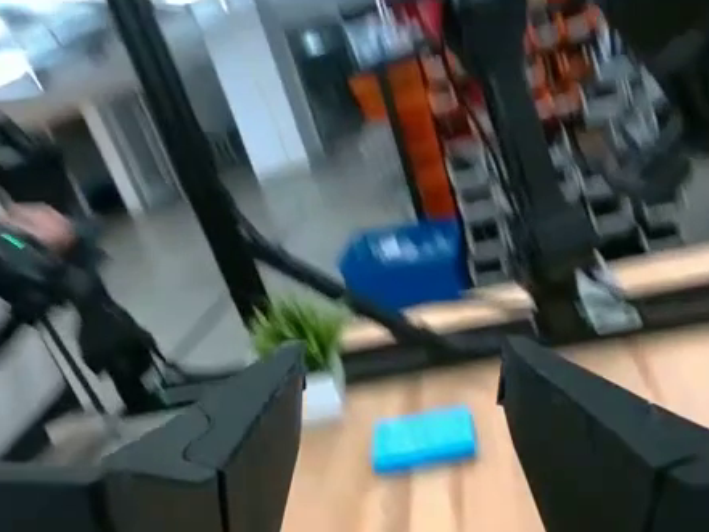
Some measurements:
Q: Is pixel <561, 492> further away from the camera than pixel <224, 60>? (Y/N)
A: N.
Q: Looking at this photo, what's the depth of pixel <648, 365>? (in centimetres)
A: ~54 centimetres.
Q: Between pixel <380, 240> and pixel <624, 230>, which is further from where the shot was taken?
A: Pixel <380, 240>.
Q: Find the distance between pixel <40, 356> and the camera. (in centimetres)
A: ~239 centimetres.
